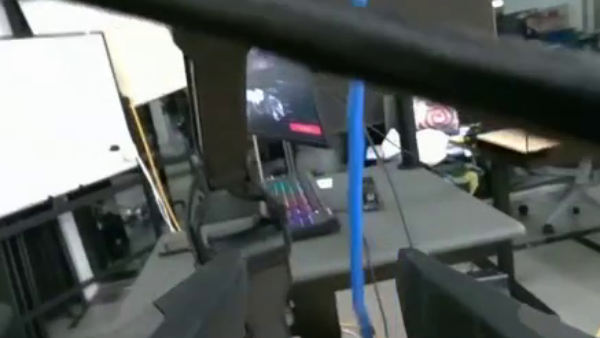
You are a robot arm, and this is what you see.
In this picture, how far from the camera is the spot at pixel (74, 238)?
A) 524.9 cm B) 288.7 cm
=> B
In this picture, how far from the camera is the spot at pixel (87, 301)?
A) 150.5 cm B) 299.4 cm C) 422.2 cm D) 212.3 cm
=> B
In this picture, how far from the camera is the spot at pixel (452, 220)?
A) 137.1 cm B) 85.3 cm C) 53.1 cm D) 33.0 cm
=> B
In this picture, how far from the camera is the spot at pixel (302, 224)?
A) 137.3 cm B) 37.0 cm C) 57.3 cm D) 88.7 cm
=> D
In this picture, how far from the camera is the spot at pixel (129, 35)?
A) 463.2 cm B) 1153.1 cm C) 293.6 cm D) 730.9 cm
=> C
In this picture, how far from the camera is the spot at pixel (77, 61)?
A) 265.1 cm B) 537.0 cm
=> A
